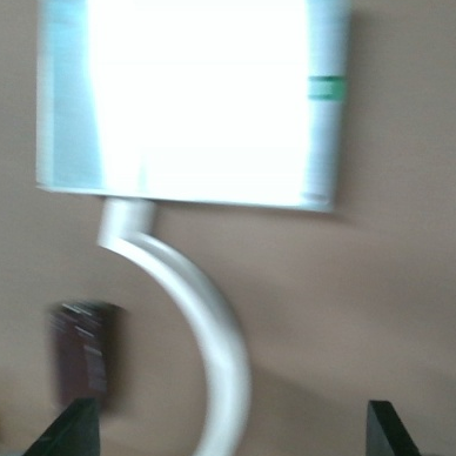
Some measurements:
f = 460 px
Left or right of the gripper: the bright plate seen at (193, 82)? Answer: left
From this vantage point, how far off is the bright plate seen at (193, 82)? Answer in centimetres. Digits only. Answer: 18.9
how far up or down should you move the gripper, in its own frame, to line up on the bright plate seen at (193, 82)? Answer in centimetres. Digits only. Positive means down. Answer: -13.0
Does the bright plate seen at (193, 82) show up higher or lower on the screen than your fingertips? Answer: higher
